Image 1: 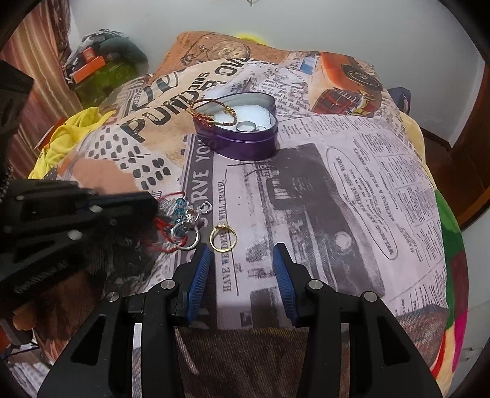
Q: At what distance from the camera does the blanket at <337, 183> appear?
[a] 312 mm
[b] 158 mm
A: b
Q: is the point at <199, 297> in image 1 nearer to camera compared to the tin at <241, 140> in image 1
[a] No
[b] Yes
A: b
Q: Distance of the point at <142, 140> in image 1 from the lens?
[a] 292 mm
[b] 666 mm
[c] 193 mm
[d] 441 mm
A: c
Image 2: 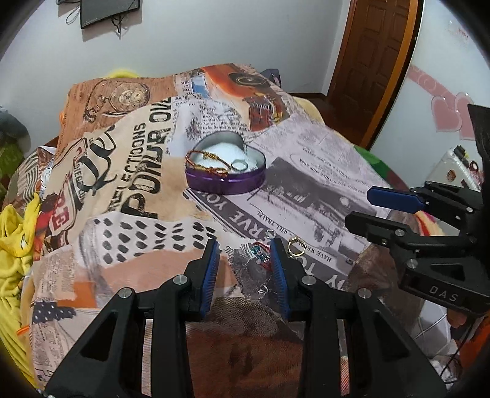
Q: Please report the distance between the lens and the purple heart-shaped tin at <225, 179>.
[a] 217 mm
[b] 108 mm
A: a
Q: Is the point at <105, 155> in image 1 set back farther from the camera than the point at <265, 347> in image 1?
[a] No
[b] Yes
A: b
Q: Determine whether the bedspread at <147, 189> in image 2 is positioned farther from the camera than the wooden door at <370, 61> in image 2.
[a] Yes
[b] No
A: b
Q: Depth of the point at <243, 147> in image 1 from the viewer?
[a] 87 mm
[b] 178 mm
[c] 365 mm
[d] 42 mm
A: b
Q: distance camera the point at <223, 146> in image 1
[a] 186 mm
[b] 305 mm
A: a
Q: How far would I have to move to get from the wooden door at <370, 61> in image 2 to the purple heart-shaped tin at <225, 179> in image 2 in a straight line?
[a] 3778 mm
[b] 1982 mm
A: b
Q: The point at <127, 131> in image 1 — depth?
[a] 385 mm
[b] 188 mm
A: b
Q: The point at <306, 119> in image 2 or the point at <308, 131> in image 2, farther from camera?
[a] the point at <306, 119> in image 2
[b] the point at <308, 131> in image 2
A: a
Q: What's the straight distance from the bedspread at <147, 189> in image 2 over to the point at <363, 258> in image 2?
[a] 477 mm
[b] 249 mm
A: b
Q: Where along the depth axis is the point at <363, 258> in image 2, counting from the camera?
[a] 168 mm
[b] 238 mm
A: a
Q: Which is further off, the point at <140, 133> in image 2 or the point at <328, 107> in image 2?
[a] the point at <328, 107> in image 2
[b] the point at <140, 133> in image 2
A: a
